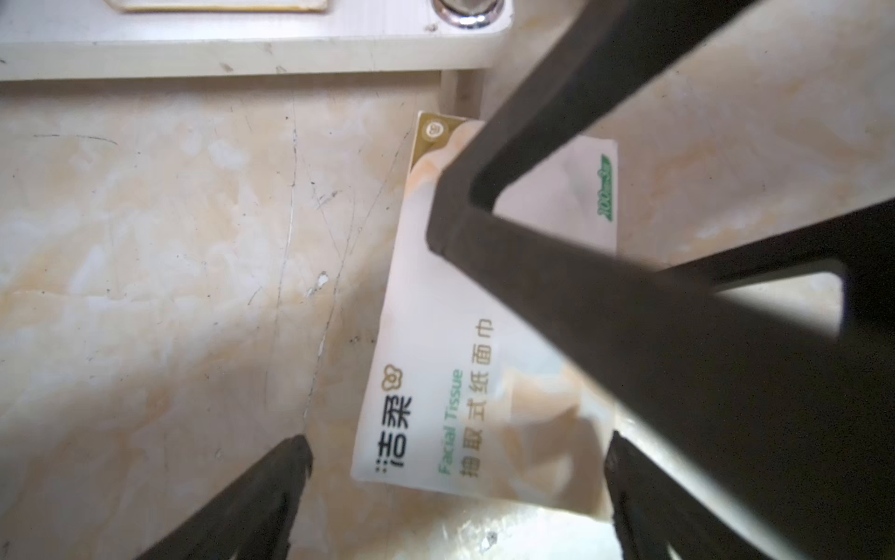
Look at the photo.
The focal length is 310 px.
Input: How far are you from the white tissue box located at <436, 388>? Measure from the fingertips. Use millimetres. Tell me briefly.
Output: 18 mm from the fingertips.
